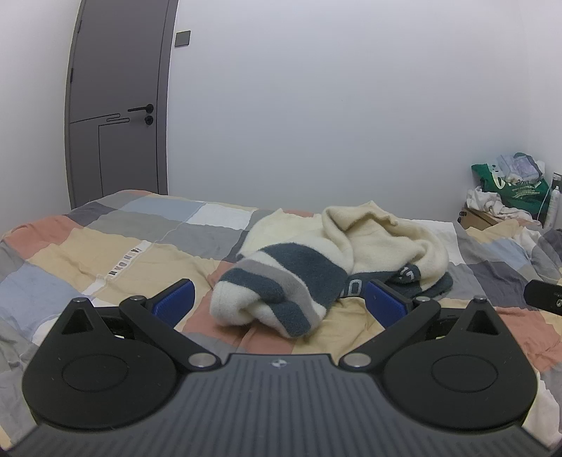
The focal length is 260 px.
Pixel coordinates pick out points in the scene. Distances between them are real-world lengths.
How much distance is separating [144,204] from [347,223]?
66.0cm

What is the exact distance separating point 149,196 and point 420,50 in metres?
1.385

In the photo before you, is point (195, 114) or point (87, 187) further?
point (87, 187)

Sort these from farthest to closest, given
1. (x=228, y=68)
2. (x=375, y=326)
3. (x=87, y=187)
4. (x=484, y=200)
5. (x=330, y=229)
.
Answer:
(x=87, y=187)
(x=228, y=68)
(x=484, y=200)
(x=330, y=229)
(x=375, y=326)

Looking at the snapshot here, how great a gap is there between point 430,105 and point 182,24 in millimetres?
1337

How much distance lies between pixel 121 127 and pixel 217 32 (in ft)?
2.521

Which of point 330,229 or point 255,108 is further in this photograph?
point 255,108

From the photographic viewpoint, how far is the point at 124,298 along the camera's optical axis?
0.380 meters

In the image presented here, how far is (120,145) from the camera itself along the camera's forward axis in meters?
1.311

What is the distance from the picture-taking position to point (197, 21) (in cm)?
103.3

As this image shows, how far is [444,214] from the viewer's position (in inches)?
47.50

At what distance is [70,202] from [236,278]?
189.2 centimetres

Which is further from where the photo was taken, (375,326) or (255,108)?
(255,108)

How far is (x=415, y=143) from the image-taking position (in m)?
1.122

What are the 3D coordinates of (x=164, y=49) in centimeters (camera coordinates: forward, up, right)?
(110.0, 91.6, -62.7)

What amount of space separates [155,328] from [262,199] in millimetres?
1250

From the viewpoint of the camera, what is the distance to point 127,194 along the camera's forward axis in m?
0.881

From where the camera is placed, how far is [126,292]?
0.397 metres

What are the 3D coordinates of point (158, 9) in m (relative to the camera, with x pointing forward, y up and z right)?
(1.011, 1.193, -0.695)

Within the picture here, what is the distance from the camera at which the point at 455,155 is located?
1.102 metres

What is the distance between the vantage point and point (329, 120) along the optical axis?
3.766ft

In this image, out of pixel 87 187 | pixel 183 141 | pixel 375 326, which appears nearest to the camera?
pixel 375 326

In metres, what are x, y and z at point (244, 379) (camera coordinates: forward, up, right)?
(0.053, -0.037, -0.009)
